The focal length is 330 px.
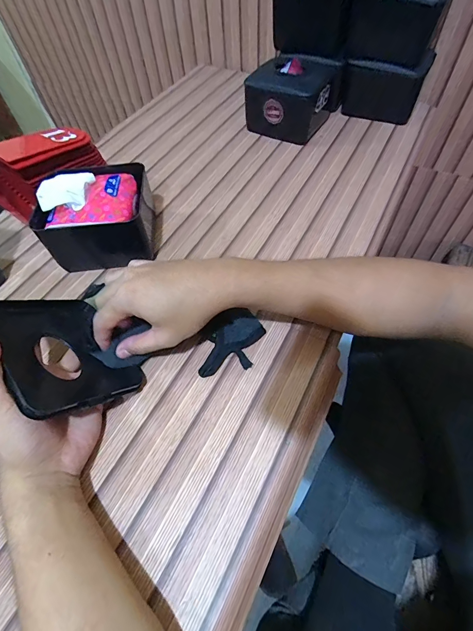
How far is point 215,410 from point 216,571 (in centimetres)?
12.8

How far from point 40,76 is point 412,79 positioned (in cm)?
117.0

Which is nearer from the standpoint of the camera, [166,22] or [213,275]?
[213,275]

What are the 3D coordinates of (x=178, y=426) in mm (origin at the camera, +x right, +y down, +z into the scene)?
(-56, 107, 319)

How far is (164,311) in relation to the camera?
29.6cm

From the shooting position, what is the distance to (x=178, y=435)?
12.37 inches

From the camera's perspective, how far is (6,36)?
1.036 meters

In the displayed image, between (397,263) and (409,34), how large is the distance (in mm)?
449

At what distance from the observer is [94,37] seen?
908mm

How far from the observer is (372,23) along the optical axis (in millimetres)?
543

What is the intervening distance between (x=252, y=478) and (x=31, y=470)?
6.96 inches

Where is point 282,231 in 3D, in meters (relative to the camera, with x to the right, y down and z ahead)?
(0.065, -0.120, 0.467)

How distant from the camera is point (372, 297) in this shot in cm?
32.1

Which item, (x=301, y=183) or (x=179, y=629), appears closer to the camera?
(x=179, y=629)

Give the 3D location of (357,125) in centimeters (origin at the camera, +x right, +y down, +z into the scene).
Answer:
(22.4, -35.3, 60.7)

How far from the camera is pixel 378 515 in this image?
40.7 centimetres

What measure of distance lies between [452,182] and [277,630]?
878 mm

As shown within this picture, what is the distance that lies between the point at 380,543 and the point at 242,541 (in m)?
0.233

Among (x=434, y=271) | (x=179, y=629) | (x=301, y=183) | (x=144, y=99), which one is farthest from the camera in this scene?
(x=144, y=99)

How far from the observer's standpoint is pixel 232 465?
0.976 ft

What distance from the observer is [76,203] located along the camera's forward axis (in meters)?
0.400

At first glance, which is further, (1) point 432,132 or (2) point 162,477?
(1) point 432,132

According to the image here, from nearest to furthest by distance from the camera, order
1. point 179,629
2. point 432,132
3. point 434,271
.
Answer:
1. point 179,629
2. point 434,271
3. point 432,132
